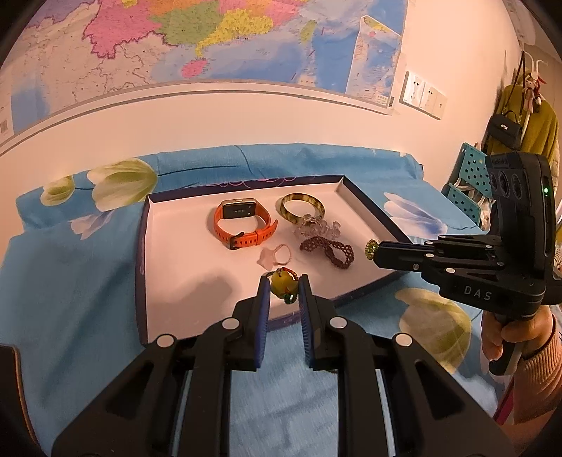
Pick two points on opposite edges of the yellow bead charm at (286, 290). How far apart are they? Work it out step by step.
Real size: about 2.3 cm
Endpoints: (280, 268), (290, 304)
Size in the image = sqrt((290 - 280)^2 + (304 - 268)^2) = 37 px
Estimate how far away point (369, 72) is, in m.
0.333
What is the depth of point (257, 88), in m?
0.292
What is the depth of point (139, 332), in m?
0.115
